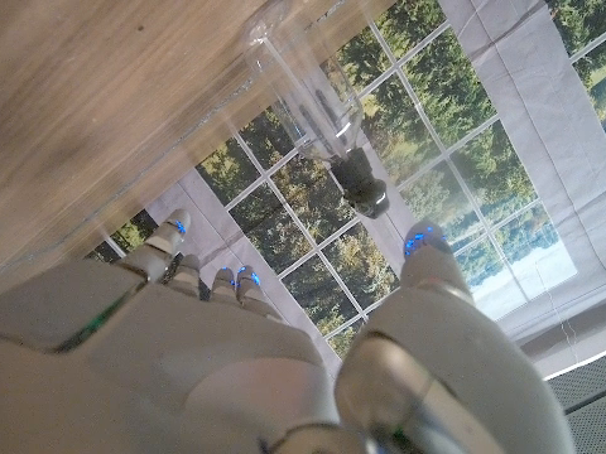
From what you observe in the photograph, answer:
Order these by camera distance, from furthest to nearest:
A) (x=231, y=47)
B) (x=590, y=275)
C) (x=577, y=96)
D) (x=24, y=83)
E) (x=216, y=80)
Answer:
(x=590, y=275), (x=577, y=96), (x=216, y=80), (x=231, y=47), (x=24, y=83)

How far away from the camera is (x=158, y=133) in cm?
27.1

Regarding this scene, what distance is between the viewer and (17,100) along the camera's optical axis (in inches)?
4.52

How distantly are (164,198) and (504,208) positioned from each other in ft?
2.47

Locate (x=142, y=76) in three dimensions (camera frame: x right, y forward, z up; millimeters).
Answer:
(-100, 170, 86)

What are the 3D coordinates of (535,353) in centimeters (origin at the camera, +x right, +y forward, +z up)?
(55.7, 73.2, -28.5)

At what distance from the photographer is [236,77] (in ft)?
0.97

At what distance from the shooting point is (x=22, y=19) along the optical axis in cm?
9.0

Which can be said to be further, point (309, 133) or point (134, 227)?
point (134, 227)

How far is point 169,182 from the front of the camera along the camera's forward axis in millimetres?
537

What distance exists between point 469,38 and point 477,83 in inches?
3.13

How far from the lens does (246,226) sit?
2.119 feet

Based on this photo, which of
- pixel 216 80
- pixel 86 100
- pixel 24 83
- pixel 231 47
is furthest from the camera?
pixel 216 80

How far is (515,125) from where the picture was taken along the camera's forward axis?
626 mm

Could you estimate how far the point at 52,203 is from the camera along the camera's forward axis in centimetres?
23.6

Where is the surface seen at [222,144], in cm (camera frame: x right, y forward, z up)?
(-17.4, 59.7, 16.3)

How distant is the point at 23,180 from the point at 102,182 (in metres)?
0.11

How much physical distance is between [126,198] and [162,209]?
21.1 cm

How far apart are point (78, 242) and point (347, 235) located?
536mm

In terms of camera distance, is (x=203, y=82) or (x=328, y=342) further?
(x=328, y=342)

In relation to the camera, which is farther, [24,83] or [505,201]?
[505,201]

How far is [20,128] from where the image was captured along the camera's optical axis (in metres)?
0.13

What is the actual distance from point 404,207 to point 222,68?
51.1cm
